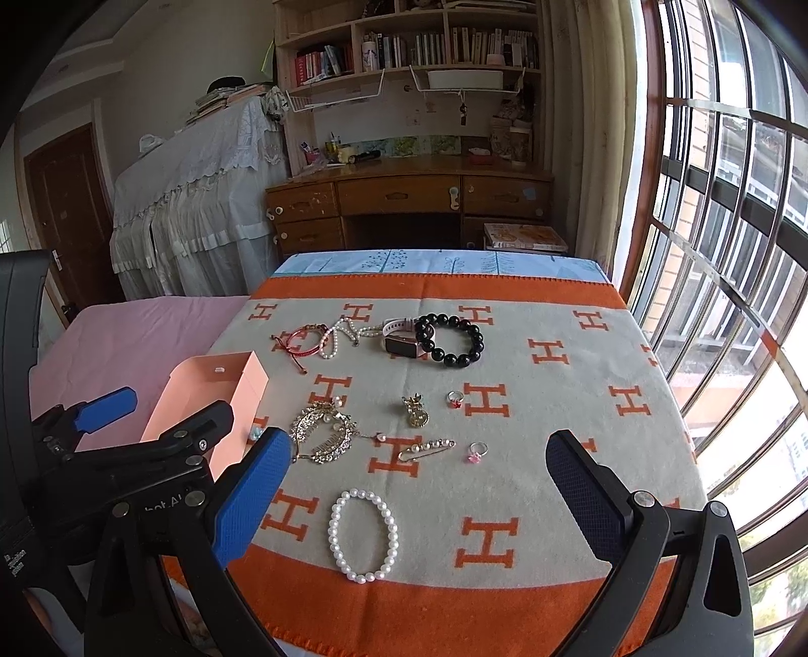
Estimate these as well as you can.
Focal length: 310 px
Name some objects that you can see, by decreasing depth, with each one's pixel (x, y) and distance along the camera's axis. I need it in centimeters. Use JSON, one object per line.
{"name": "wooden desk", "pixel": [422, 201], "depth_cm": 109.2}
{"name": "book", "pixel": [526, 238], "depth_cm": 87.0}
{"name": "black bead bracelet", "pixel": [427, 345], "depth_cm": 35.4}
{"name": "ring", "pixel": [477, 450], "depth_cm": 27.0}
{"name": "white pearl bracelet", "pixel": [341, 563], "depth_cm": 19.4}

